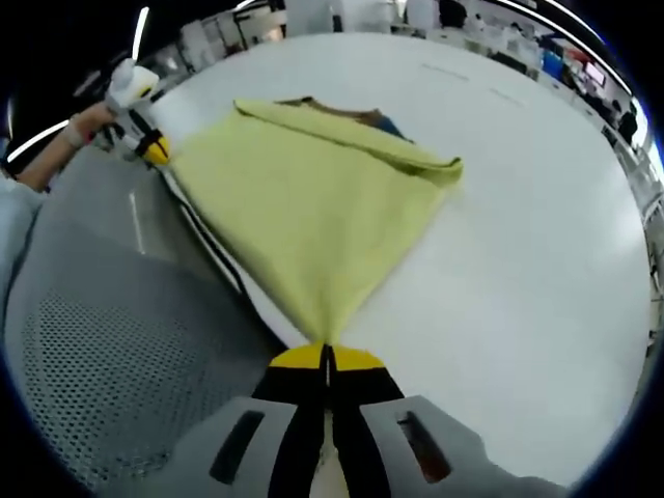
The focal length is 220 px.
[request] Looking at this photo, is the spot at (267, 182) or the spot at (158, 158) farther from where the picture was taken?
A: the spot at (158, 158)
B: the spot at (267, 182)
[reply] A
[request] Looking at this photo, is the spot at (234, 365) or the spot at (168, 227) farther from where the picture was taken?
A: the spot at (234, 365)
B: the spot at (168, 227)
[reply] B
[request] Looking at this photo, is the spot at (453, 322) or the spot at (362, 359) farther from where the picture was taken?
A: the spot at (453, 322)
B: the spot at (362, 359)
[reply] A
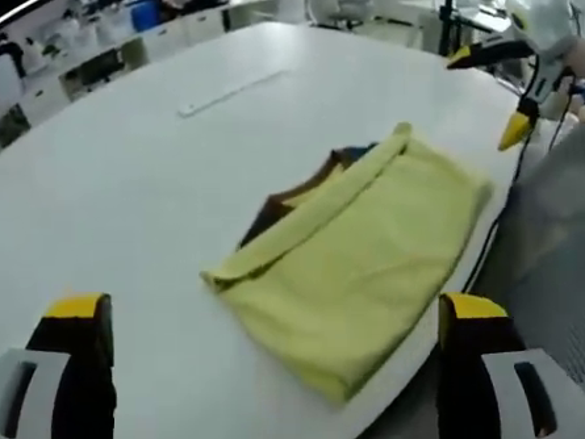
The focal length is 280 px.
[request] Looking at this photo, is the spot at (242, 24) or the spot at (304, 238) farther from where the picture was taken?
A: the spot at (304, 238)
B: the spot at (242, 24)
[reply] B
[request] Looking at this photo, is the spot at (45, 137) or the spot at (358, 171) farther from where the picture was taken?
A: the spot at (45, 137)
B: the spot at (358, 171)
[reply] A
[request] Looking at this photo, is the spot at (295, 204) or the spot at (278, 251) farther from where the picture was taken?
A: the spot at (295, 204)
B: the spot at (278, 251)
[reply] A
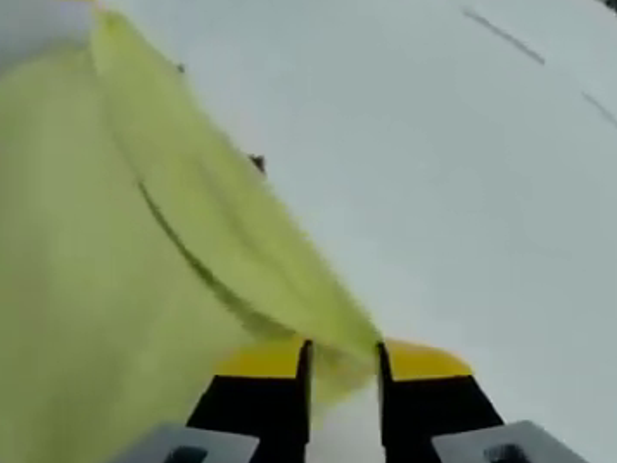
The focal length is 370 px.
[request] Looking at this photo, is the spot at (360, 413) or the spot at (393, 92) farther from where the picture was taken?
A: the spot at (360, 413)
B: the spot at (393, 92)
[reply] B
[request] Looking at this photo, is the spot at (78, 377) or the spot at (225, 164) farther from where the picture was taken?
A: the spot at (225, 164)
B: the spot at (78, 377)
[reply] A
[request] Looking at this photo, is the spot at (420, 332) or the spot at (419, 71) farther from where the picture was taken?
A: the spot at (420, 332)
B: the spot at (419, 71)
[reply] B
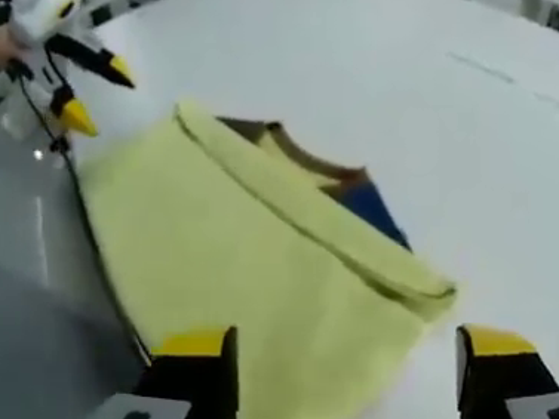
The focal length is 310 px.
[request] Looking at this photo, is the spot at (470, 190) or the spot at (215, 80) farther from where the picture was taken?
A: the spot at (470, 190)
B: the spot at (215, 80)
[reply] B
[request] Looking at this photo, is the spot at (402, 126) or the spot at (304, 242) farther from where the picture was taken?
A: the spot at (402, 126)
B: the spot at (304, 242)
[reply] A
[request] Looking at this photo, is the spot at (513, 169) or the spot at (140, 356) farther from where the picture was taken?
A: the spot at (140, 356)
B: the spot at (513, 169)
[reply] B
